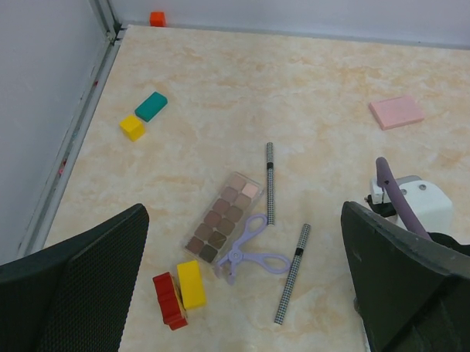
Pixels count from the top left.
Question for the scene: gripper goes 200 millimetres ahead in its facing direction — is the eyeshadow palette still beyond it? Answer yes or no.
no
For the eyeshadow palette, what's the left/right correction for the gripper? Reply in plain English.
It's 35 millimetres left.
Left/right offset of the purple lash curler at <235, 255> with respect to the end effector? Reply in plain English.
Maybe 11 millimetres left.
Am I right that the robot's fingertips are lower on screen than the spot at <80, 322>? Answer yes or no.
No.
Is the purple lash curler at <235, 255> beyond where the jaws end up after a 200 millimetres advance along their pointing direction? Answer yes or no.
no
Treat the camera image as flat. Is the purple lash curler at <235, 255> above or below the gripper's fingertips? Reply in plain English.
The purple lash curler at <235, 255> appears below the gripper's fingertips in the camera image.
